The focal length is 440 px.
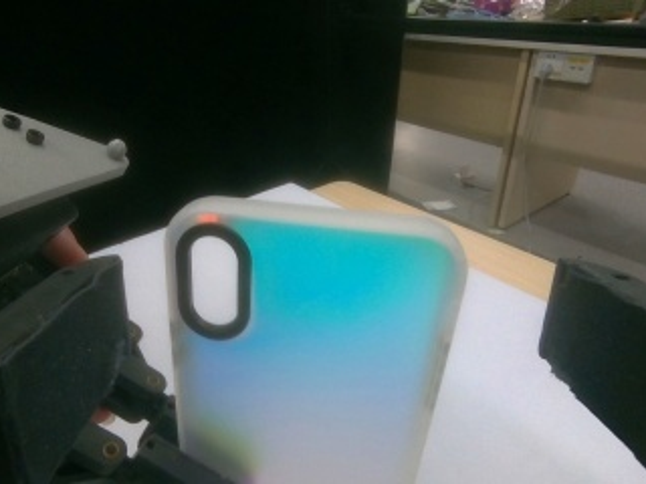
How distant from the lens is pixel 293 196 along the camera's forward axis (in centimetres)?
57.9

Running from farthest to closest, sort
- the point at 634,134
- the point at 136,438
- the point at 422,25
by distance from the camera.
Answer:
the point at 634,134 > the point at 422,25 > the point at 136,438

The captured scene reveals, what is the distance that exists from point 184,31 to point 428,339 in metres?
1.22

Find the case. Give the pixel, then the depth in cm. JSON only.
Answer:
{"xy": [319, 353], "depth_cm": 9.7}

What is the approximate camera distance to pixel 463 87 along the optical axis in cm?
170.9

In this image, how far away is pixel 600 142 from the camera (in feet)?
4.75

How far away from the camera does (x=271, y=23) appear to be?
1.31m

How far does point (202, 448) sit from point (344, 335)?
0.194ft

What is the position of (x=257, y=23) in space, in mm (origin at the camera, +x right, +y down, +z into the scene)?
(-194, -643, 1274)

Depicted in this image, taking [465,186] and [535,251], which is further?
[465,186]

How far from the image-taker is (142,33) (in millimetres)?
1013

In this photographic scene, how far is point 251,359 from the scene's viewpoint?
9.9 cm

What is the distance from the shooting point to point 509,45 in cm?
150.0

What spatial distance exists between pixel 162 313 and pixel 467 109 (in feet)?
5.36

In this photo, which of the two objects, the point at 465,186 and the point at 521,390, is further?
the point at 465,186

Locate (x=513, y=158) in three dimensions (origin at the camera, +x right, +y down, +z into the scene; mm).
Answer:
(701, -309, 1668)

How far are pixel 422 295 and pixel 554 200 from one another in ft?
7.16

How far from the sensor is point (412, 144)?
272.7 cm
